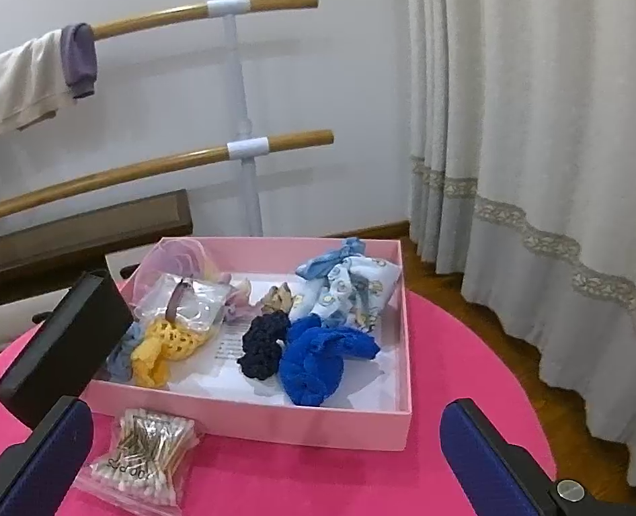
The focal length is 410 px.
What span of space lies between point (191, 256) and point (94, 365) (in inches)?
6.71

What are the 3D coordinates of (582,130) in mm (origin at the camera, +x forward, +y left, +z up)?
(861, -677, 327)

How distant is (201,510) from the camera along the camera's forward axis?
0.230 m

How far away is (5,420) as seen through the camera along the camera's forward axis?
27.8 cm

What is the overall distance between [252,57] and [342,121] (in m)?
0.441

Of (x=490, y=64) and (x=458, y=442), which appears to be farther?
(x=490, y=64)

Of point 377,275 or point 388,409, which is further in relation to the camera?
point 377,275

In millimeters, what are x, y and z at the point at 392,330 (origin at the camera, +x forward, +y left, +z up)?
(379, -71, -67)

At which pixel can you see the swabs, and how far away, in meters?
[145, 458], 0.241 meters

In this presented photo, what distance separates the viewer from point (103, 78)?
1.188 m

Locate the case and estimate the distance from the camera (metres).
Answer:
(64, 347), 0.251 metres

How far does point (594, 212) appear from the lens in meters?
0.851

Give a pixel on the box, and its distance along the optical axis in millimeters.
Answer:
[269, 431], 271 millimeters

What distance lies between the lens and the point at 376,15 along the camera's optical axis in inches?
54.40

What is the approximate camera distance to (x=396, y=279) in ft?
1.205

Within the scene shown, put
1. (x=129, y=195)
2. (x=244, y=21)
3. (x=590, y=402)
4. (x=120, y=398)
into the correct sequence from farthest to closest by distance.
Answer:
(x=129, y=195) > (x=244, y=21) > (x=590, y=402) > (x=120, y=398)

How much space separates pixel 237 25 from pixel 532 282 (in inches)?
49.57

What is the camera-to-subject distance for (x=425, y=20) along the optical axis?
121.1 cm

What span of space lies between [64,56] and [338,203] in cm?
122.6

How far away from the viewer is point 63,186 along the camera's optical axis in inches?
41.33
